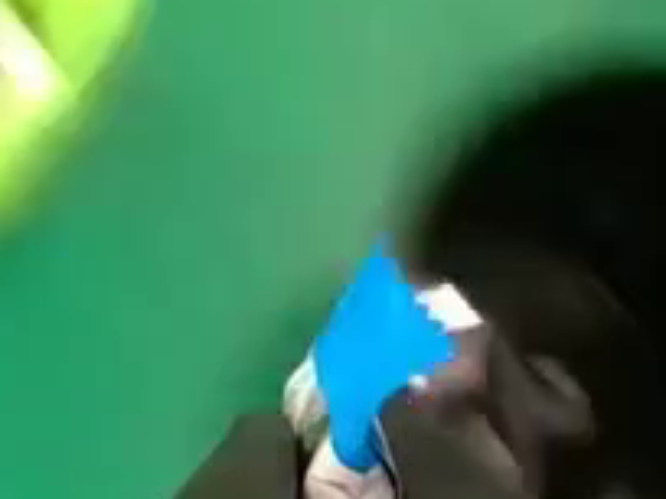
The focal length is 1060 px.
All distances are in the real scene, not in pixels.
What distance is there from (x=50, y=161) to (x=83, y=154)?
0.052 feet

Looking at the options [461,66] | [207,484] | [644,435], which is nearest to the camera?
[207,484]

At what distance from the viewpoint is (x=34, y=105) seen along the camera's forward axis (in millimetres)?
243

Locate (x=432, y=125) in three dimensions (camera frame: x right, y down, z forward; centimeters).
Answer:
(3.5, -4.5, 39.0)

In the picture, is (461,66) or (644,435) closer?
(644,435)

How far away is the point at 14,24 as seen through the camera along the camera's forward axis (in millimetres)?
345

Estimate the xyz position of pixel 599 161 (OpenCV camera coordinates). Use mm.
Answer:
(74, -25, 309)

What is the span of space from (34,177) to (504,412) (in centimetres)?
16.8

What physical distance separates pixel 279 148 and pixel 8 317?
0.11 meters

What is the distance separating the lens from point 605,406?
363 millimetres

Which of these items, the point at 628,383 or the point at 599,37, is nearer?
the point at 628,383

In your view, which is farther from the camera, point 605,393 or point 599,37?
point 599,37

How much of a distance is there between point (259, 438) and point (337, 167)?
0.937ft

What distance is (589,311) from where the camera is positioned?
0.37m

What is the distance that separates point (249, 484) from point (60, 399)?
0.27 m

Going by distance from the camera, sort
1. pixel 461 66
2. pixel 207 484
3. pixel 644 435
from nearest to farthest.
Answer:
pixel 207 484 → pixel 644 435 → pixel 461 66

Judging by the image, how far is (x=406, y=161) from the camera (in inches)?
15.12

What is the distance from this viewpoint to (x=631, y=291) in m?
0.37

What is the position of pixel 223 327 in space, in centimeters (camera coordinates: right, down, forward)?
(-3.7, 2.6, 35.3)

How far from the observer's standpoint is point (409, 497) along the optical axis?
83 millimetres

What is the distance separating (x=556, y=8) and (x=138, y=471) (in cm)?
23.3

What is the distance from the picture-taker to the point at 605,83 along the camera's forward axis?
0.28m

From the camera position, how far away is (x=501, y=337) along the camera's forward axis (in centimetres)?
36.1
